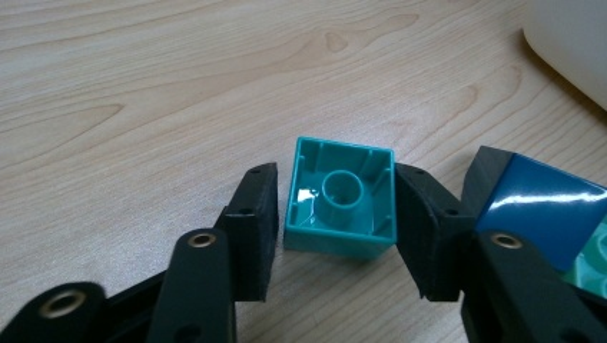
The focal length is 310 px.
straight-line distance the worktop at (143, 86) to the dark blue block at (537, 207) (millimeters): 155
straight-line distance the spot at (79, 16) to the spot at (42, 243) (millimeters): 116
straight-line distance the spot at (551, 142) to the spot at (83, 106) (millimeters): 205
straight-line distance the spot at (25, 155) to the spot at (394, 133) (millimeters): 144
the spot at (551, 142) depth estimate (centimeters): 14.1
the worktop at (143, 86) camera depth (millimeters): 135
